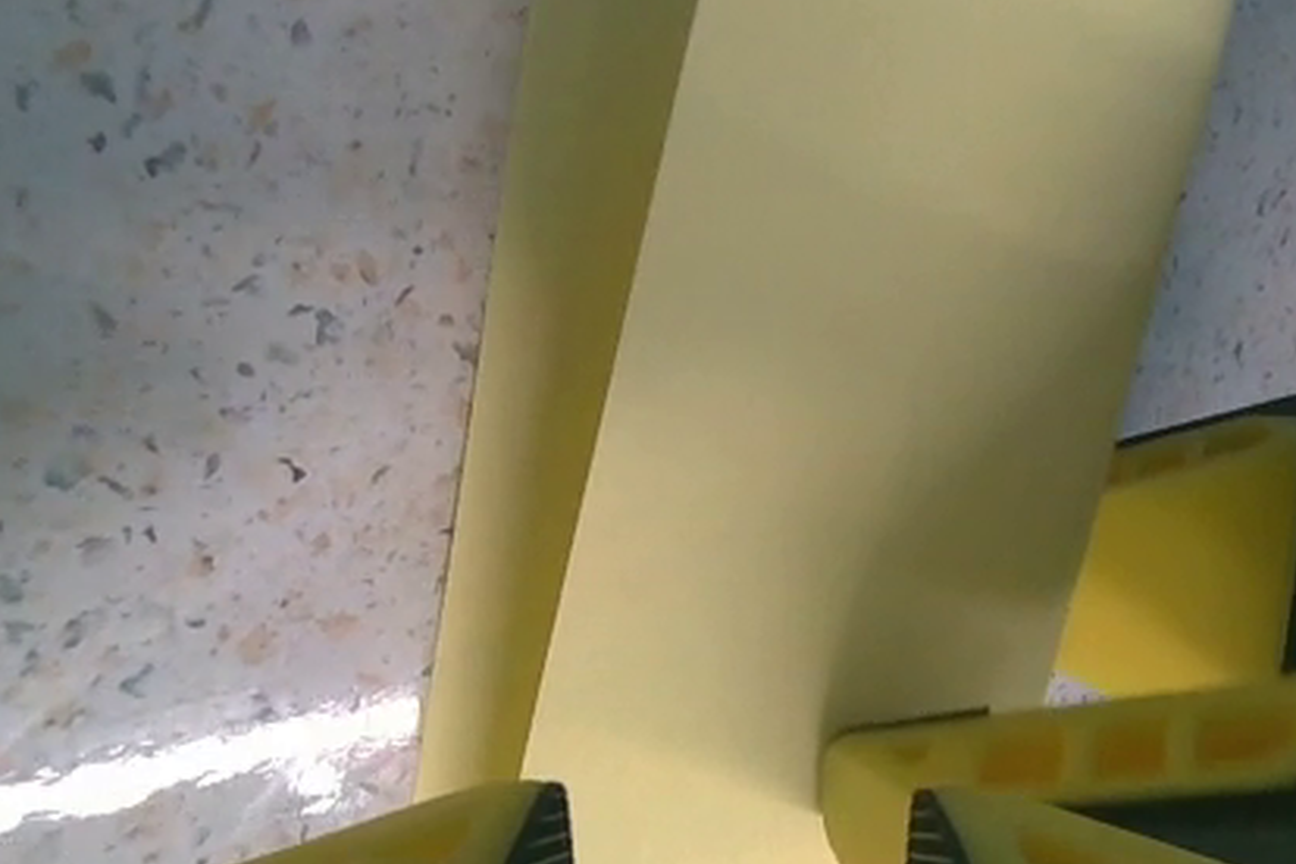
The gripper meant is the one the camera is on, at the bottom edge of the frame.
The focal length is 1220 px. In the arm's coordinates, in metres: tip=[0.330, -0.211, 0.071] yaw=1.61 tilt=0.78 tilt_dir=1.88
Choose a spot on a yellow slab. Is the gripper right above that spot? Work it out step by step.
Yellow slab: pixel (962, 10)
Going straight down, the gripper lands at: (368, 591)
Error right in the picture: about 0.054 m
Error up in the picture: about 0.062 m
Picture right, in the arm's axes = (cos(yaw), sin(yaw)) = (cos(1.61), sin(1.61)) = (-0.039, 0.999)
Picture up, in the arm's axes = (-sin(yaw), cos(yaw)) = (-0.999, -0.039)
Move = error right * picture right + error up * picture up = 0.054 * (-0.039, 0.999) + 0.062 * (-0.999, -0.039) = (-0.064, 0.052) m
Goal = tip + move = (0.330, -0.211) + (-0.064, 0.052) = (0.266, -0.159) m
Distance to move = sqrt((-0.064)^2 + 0.052^2) = 0.082 m
Lined up (within 0.02 m)? 0.082 >= 0.02, so no
